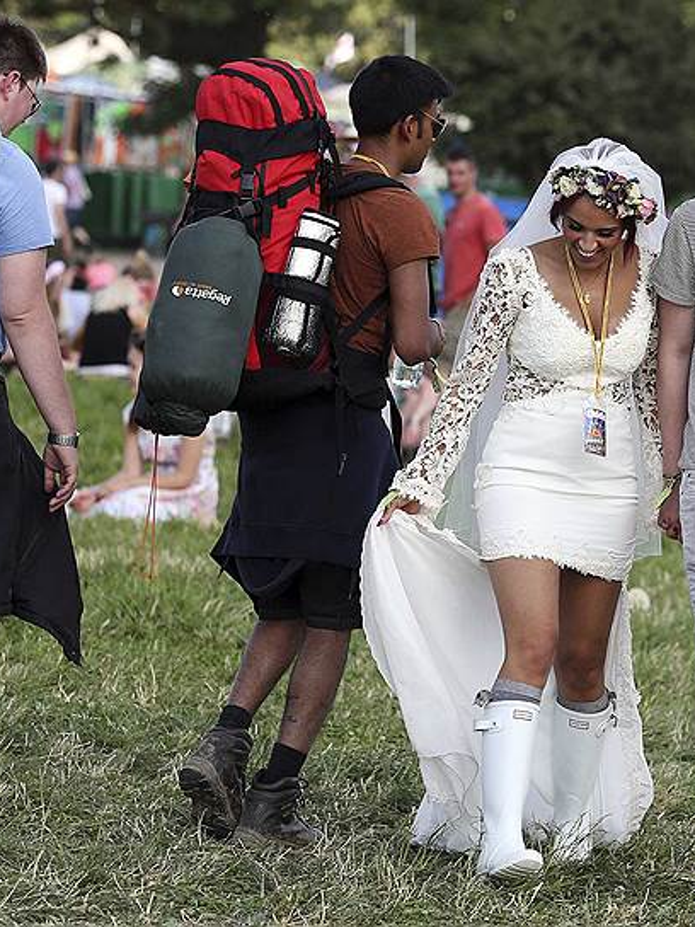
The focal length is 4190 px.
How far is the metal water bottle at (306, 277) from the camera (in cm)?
1030.5
